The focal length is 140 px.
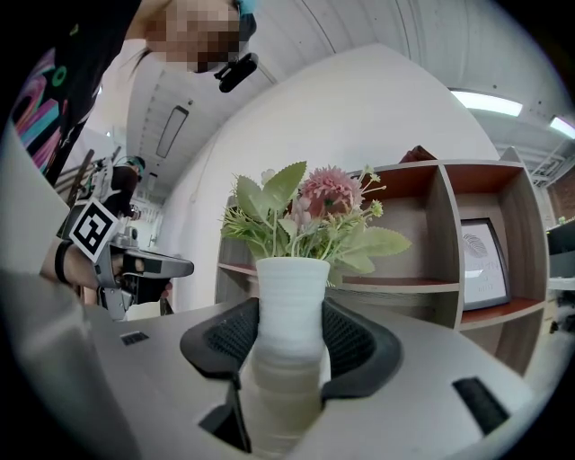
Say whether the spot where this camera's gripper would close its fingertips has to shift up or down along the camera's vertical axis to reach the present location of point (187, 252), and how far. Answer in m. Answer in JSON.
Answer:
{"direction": "down", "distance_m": 0.136}

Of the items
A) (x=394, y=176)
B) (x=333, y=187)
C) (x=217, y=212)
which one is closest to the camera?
(x=333, y=187)

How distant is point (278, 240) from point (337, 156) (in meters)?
0.448

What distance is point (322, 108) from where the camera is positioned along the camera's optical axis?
0.513 meters

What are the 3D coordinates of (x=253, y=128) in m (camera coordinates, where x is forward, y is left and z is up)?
(0.789, 0.238, 0.692)

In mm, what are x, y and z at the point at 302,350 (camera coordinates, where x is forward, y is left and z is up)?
(70, -9, -79)

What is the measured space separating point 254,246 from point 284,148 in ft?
1.958

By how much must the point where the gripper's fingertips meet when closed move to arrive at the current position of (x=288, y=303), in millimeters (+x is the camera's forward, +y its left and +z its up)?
(-27, -7, 6)

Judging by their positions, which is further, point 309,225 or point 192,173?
point 192,173

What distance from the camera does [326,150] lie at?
450 mm

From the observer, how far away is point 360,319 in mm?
56

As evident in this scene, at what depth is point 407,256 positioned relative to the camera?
10.69 inches

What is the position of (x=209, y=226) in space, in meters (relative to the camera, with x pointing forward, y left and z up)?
(0.777, 0.491, 0.013)

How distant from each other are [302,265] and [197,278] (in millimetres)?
954

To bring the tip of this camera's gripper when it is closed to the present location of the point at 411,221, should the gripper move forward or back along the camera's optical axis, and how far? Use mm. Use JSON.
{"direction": "forward", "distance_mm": 174}

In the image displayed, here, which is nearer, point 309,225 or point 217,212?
point 309,225

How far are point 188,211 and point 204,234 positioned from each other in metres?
0.514

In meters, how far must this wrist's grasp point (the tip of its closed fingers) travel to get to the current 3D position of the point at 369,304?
0.301

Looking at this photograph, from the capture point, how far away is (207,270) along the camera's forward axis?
27.63 inches

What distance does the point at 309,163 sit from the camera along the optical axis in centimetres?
47.7

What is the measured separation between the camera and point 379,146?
13.89 inches

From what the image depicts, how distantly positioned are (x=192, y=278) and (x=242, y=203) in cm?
100.1

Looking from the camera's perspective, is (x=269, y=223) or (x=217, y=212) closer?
(x=269, y=223)

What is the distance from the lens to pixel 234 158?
803mm

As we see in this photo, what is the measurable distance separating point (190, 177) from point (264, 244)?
177.0 cm

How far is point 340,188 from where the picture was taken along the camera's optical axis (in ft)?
0.322

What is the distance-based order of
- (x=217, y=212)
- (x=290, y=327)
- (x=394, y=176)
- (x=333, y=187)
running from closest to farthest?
1. (x=290, y=327)
2. (x=333, y=187)
3. (x=394, y=176)
4. (x=217, y=212)
